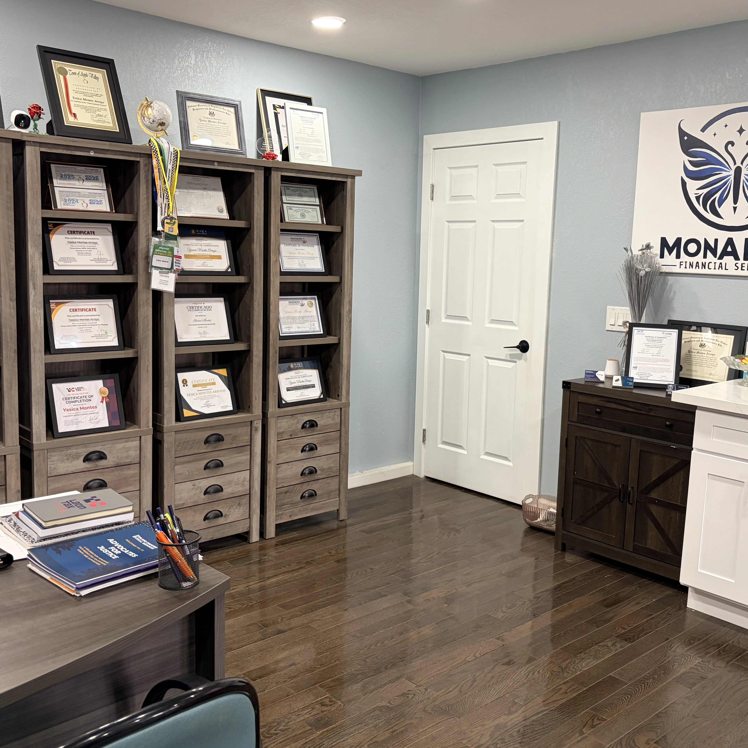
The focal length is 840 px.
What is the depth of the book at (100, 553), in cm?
181.9
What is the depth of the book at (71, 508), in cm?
199.4
